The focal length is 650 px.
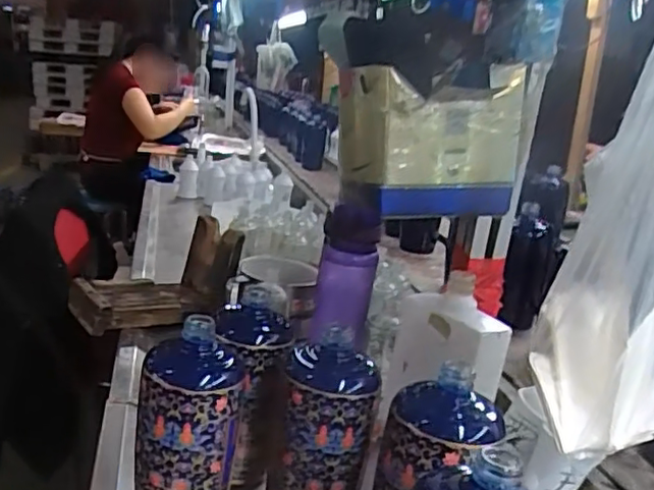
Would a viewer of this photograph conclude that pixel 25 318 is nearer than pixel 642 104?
No

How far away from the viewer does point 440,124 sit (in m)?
0.631

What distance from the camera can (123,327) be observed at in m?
0.876

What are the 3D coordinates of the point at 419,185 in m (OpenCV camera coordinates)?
(0.081, -0.053, 0.629)

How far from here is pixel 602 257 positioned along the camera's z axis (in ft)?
1.590

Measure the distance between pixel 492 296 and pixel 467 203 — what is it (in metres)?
0.141

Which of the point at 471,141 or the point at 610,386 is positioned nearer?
the point at 610,386

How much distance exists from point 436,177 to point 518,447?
11.72 inches

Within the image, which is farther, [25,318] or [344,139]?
[25,318]

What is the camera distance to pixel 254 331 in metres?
0.575

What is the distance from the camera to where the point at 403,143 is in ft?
2.069

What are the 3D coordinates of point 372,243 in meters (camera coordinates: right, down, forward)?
(0.052, 0.001, 0.836)

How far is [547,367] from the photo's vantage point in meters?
0.500

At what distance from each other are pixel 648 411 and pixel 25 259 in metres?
1.119

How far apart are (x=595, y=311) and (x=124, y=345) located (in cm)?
60.7

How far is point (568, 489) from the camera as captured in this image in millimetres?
645

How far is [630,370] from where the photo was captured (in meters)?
0.502

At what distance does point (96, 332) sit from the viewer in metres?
0.851

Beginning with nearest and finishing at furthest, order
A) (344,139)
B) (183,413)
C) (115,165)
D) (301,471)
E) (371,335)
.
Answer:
(183,413)
(301,471)
(344,139)
(371,335)
(115,165)

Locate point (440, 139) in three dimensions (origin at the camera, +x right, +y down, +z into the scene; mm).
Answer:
(100, -96, 628)

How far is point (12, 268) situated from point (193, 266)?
0.510 m

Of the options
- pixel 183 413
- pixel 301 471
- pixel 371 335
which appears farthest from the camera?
pixel 371 335

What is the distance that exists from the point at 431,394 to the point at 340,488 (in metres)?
0.114
